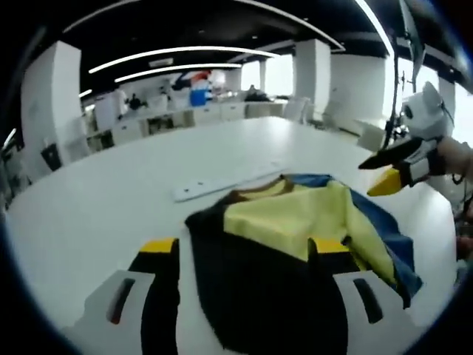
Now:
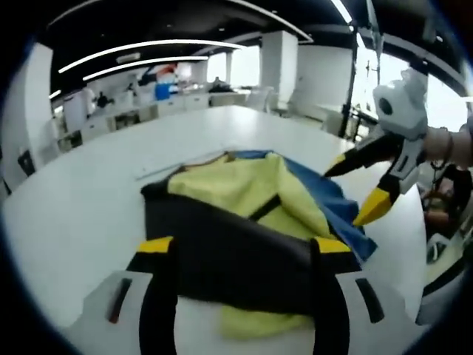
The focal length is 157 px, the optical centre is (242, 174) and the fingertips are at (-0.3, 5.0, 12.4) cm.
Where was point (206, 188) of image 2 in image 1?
[273, 228]
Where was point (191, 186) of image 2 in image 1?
[255, 225]
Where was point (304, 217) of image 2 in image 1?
[373, 261]
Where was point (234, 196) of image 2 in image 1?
[302, 237]
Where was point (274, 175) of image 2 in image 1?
[341, 211]
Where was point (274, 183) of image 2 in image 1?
[343, 220]
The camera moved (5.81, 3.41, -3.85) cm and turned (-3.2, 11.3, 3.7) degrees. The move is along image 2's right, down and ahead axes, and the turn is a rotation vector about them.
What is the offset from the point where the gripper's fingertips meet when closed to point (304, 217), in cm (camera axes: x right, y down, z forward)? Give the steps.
Same point in image 1: (373, 261)
Lens distortion: too large to triangulate
Depth by eye ≈ 19.3 cm
Right of the camera ≈ 8.2 cm
Down from the camera ≈ 5.7 cm
Offset = (right, down, depth) - fingertips = (8.2, 5.7, 19.3) - (-0.3, 5.0, 12.4) = (8.5, 0.7, 6.9) cm
Would the fingertips close on that exact spot? no
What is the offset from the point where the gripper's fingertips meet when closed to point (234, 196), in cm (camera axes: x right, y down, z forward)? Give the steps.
Same point in image 1: (302, 237)
Lens distortion: too large to triangulate
Depth by eye ≈ 23.3 cm
Right of the camera = (x - centre x) × depth / focal length = (234 - 242) × 23.3 / 157 = -1.2 cm
Down from the camera = (y - centre y) × depth / focal length = (196 - 174) × 23.3 / 157 = 3.3 cm
Offset = (right, down, depth) - fingertips = (-1.2, 3.3, 23.3) - (-0.3, 5.0, 12.4) = (-0.9, -1.7, 10.9) cm
Would the fingertips close on that exact spot? no
